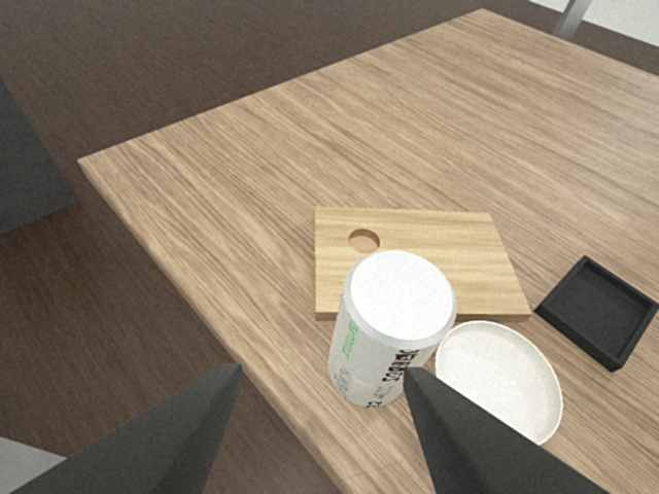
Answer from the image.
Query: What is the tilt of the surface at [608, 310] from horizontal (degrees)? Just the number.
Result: 0
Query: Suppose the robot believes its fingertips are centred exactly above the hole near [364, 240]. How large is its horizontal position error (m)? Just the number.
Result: 0.191
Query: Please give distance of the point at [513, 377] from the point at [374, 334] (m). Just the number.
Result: 0.184
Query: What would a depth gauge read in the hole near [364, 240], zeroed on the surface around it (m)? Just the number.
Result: 0.012
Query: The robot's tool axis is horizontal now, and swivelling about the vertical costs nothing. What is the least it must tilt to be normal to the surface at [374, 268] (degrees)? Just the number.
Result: 90
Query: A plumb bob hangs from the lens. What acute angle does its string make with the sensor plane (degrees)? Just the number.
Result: 51
